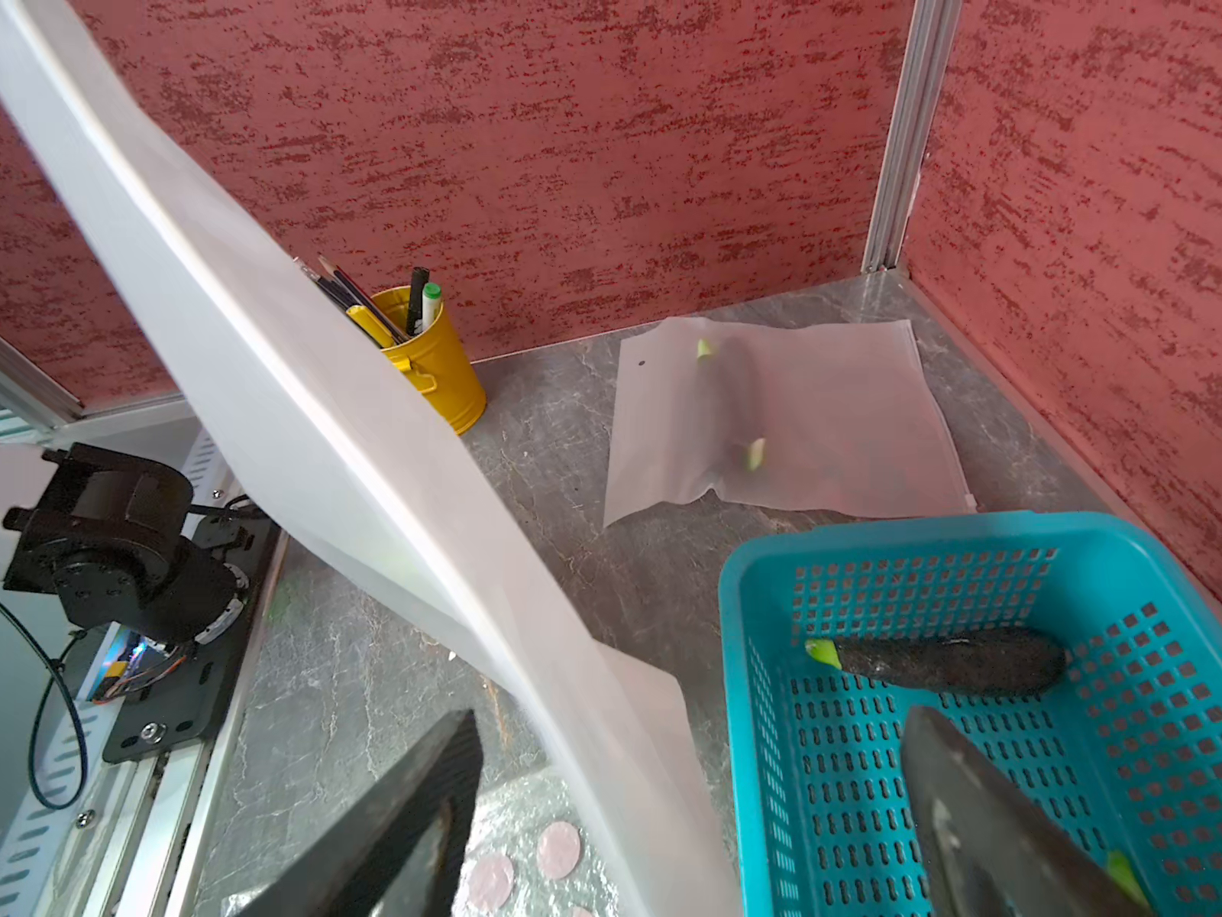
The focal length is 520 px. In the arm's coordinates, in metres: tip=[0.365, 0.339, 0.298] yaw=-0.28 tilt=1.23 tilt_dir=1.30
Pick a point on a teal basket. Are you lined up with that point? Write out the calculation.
Teal basket: pixel (1158, 756)
Spot straight below the gripper: (708, 905)
Gap right in the image ≈ 0.254 m
Gap up in the image ≈ 0.056 m
Image right, in the arm's axes = (cos(yaw), sin(yaw)) = (cos(-0.28), sin(-0.28)) = (0.961, -0.276)
Image up, in the arm's axes = (-sin(yaw), cos(yaw)) = (0.276, 0.961)
Move = gap right · image right + gap up · image up = 0.254 · (0.961, -0.276) + 0.056 · (0.276, 0.961) = (0.260, -0.016) m
Target = tip + move = (0.365, 0.339) + (0.260, -0.016) = (0.625, 0.323) m
Length of the move = √(0.260² + (-0.016)²) = 0.260 m
Lined up (within 0.02 m)? 0.260 ≥ 0.02, so no
